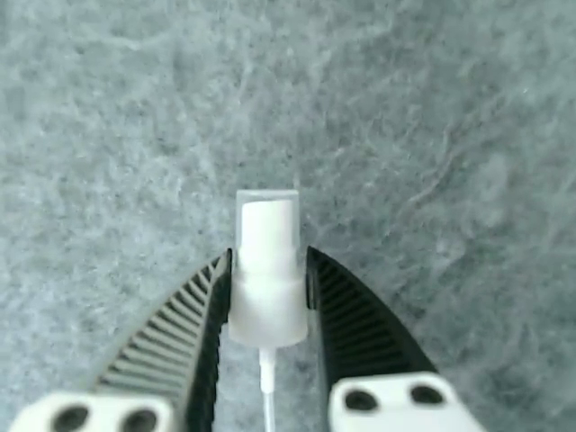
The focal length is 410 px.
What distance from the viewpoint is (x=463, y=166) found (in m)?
0.135

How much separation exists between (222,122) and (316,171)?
3.5 centimetres

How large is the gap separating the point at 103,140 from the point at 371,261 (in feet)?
0.328

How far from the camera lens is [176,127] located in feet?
0.444

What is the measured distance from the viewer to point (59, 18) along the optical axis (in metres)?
0.132

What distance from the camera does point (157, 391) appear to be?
8.0 cm

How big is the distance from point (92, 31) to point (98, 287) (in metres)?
0.086

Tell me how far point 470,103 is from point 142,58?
107mm

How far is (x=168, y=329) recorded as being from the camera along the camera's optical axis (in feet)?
0.318

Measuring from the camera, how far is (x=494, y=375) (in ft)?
0.483

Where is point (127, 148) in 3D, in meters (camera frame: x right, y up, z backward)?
(-0.054, 0.024, -0.137)

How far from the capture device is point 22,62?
0.135m

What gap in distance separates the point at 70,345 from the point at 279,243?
92 mm

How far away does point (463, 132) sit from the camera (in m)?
0.133

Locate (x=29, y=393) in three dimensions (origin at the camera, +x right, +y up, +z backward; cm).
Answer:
(-9.8, -6.6, -15.4)

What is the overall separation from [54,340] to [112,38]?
0.356ft

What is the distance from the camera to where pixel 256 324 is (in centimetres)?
12.0

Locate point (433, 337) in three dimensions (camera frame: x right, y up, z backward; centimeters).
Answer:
(5.2, -4.2, -14.5)
